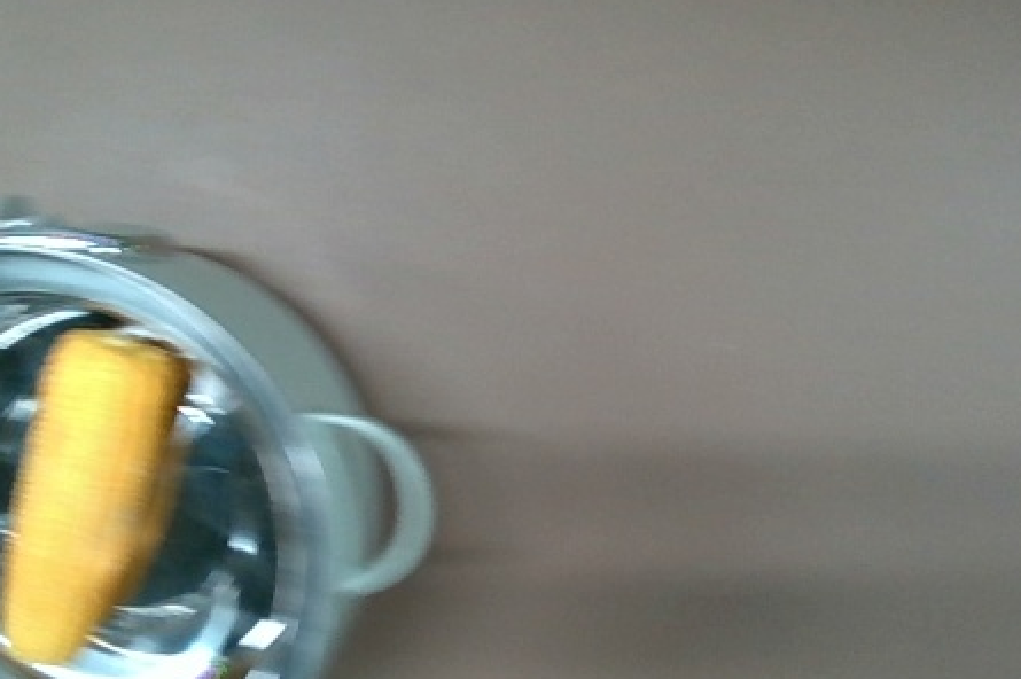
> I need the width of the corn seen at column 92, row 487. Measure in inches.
2.6 inches
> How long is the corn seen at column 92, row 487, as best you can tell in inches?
5.8 inches
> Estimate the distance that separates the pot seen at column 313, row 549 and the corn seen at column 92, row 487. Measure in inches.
4.2 inches
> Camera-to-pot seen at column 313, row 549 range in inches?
12.9 inches
